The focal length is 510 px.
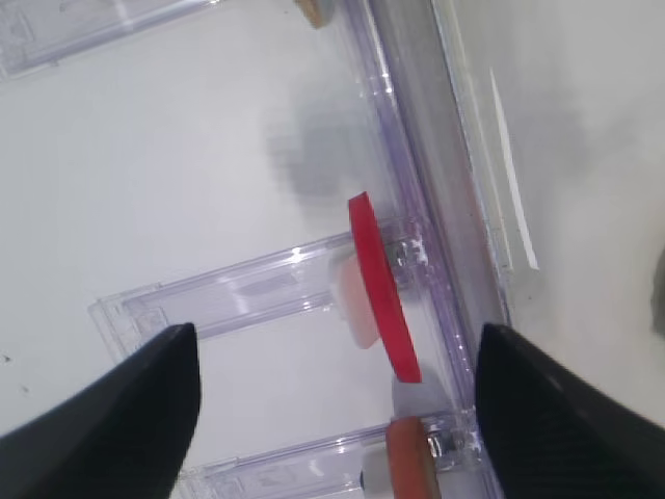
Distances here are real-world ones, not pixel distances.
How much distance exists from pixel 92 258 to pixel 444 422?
208mm

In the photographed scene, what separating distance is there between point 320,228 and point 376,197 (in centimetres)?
3.2

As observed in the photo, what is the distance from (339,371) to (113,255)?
0.133m

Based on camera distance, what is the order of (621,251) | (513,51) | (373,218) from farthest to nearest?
(621,251)
(513,51)
(373,218)

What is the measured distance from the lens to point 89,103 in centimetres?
24.0

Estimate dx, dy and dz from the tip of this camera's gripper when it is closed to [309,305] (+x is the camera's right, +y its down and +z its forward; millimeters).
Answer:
(-14, 13, 146)

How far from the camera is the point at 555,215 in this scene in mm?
249

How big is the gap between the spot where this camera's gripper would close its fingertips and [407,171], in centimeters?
13.8

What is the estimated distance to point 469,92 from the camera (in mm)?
231

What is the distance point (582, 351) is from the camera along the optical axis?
0.271 metres

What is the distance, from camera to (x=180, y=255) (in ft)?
0.855

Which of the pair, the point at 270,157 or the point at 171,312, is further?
the point at 171,312

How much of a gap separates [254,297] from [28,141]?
0.132 m

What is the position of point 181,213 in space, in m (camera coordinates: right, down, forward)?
(-0.076, -0.007, 0.254)

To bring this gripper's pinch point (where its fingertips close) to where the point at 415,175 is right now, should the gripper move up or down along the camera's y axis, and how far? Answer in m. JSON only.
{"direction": "up", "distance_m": 0.053}

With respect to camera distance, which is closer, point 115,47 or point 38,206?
point 115,47

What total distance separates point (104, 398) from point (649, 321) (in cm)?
27.0

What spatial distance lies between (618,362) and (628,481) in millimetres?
243

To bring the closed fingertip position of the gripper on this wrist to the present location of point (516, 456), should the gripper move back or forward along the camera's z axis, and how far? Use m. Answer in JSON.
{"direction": "back", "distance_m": 0.024}

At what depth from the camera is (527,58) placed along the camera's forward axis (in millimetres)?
229

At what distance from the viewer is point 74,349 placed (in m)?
0.278

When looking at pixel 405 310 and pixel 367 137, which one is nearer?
pixel 367 137

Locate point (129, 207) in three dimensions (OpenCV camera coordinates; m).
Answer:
(-0.102, -0.010, 0.254)

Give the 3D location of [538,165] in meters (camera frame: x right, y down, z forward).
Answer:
(0.097, -0.029, 0.243)

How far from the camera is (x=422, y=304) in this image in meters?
0.265

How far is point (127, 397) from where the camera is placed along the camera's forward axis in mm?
85

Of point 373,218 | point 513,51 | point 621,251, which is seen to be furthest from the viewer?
point 621,251
